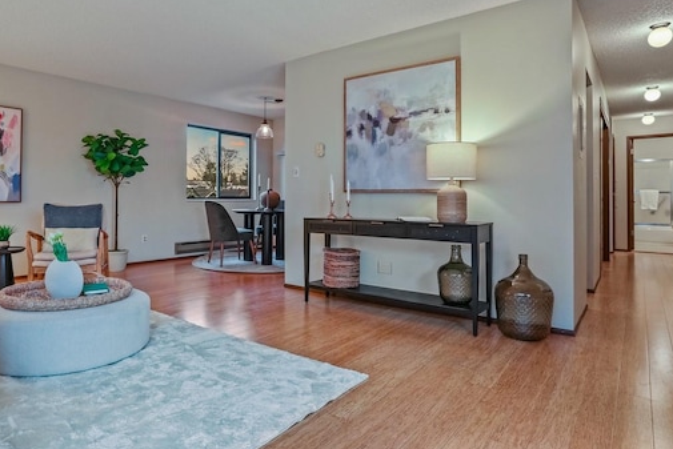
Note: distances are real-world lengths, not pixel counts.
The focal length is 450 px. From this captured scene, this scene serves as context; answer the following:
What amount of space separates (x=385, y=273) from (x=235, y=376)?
6.89 ft

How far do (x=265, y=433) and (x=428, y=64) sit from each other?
10.5ft

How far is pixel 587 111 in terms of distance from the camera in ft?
14.2

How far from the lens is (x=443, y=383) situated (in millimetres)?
2321

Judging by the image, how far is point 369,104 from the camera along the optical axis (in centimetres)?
417

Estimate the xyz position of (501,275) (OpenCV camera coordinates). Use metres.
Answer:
(1.26, 0.39, 3.51)

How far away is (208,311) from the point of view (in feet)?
12.1

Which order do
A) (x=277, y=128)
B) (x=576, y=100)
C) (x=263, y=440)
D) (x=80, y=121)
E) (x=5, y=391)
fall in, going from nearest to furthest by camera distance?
(x=263, y=440)
(x=5, y=391)
(x=576, y=100)
(x=80, y=121)
(x=277, y=128)

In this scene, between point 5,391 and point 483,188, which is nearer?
point 5,391

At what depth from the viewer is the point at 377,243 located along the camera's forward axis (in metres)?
4.17

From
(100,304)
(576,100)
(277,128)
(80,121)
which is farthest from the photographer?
(277,128)

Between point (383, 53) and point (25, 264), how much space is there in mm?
4689

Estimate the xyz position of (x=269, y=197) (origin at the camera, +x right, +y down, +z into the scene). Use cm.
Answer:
(-92, -36, 610)

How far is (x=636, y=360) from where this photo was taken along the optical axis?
8.93 ft

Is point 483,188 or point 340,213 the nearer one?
point 483,188

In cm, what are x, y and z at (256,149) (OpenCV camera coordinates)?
(-146, -135, 807)

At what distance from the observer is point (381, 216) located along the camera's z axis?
4128mm

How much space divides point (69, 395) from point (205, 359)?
71 centimetres

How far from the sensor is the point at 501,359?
270cm

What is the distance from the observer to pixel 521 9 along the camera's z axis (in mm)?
3386

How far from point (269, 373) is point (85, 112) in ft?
15.8

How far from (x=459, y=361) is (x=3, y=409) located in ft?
7.51
